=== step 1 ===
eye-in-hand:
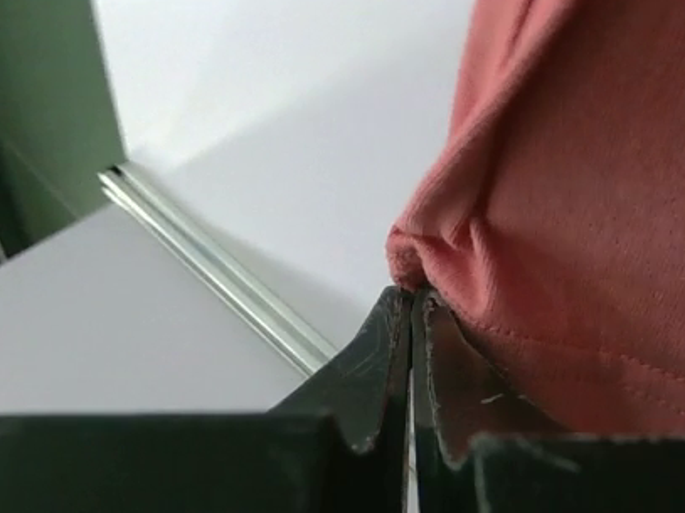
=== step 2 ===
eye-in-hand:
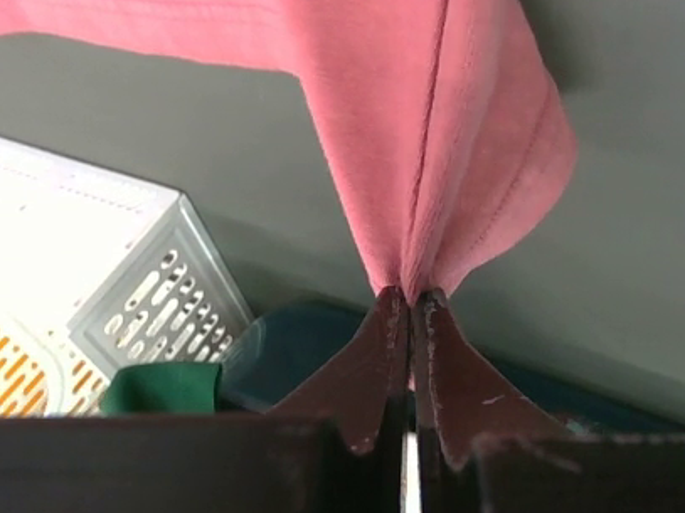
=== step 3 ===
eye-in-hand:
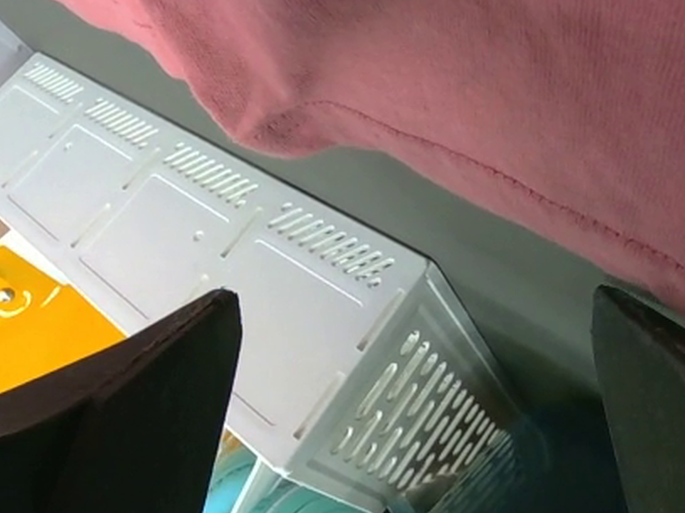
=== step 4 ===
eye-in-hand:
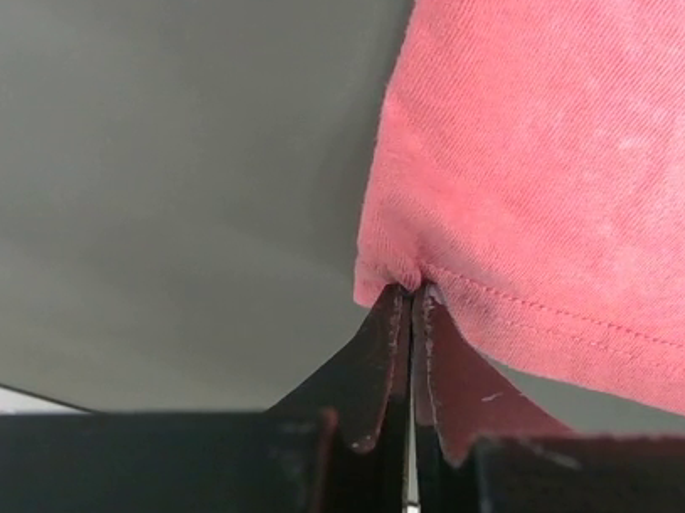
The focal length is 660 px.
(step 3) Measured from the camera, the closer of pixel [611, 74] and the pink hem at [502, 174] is pixel [611, 74].
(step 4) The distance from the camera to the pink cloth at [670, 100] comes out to 108 millimeters.
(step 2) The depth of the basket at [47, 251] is 342 millimeters.
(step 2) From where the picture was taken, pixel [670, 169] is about 180 millimeters away.
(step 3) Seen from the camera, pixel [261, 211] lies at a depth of 284 millimeters.
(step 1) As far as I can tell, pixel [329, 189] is 490 millimeters from the camera.
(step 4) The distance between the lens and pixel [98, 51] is 125 millimeters.
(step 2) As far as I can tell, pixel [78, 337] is 317 millimeters from the camera.
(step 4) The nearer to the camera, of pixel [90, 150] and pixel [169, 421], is pixel [169, 421].
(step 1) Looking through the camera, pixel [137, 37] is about 578 millimeters away.
